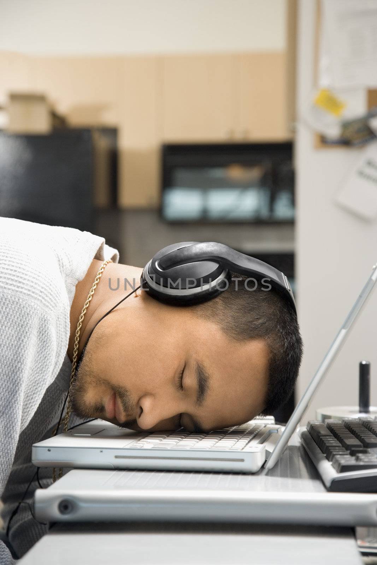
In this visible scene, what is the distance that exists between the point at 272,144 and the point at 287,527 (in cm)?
323

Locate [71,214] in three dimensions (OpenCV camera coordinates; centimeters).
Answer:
(-68, -39, 333)

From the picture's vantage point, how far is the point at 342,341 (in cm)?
56

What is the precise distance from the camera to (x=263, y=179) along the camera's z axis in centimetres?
354

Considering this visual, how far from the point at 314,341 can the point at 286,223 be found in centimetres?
191

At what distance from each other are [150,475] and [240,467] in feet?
0.28

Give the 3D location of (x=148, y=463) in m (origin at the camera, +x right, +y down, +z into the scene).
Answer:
(-0.04, 0.18, 0.56)

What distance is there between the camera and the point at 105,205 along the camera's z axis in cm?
373

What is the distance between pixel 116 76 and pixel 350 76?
7.40 ft

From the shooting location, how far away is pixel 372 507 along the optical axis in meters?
0.44

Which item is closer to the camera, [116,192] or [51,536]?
[51,536]

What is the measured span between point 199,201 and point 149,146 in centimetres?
52

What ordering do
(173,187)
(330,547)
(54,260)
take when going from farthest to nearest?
(173,187)
(54,260)
(330,547)

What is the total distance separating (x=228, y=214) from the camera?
3631mm

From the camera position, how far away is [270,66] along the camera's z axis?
12.0ft

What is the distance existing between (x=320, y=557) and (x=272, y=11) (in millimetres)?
3797

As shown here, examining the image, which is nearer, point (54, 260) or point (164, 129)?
point (54, 260)

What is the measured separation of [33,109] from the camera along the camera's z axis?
3643 millimetres

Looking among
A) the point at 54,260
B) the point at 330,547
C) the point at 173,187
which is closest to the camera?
the point at 330,547

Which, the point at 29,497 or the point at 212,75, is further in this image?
the point at 212,75

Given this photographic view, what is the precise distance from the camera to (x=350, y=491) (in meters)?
0.47

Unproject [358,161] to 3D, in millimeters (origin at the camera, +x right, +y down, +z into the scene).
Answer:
(545, -388, 1841)

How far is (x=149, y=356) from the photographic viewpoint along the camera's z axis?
0.76 metres
